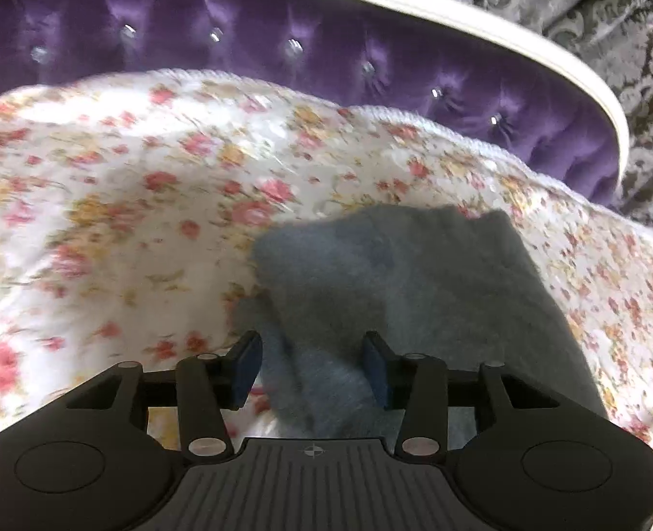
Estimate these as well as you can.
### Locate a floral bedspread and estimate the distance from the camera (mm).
(99,205), 199 mm

